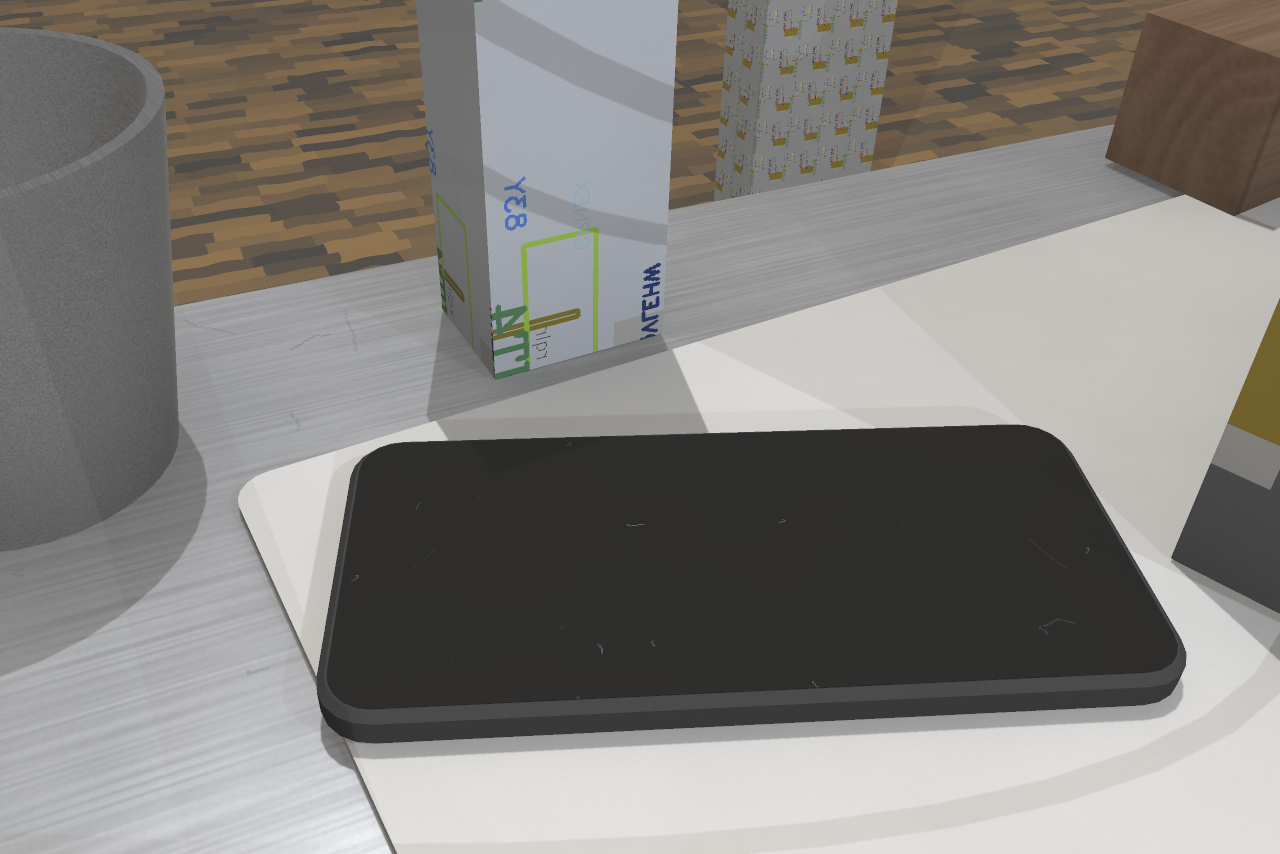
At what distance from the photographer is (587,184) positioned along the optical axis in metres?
0.27

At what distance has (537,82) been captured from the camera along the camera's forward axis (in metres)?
0.25

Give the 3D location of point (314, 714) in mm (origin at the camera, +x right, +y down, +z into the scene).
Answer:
(-58, 51, 210)

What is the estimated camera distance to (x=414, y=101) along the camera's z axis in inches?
108.40

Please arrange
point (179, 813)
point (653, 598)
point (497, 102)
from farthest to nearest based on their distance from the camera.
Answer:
point (497, 102) > point (653, 598) > point (179, 813)

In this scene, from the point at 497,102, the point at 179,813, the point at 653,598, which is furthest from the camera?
the point at 497,102

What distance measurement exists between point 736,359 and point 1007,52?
312.9 cm

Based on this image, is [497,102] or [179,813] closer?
[179,813]

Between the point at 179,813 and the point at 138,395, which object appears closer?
the point at 179,813

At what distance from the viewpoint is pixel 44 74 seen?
9.88 inches

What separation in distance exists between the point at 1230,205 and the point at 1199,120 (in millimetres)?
28

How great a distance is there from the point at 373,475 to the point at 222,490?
0.04 metres

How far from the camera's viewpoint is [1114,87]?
2946 millimetres

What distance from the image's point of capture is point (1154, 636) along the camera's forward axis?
21.6cm

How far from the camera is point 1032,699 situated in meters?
0.21

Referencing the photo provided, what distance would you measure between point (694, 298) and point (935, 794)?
6.43 inches

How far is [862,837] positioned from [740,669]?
34 mm

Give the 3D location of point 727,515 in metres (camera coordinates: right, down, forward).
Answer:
(0.018, 0.018, 0.238)

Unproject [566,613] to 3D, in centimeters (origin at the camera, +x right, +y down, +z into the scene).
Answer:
(-1.3, 3.4, 21.6)

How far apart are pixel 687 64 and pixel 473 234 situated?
2852 mm

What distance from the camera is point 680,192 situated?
7.953ft

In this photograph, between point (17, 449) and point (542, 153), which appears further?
point (542, 153)

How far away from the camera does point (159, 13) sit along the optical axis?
317.0cm
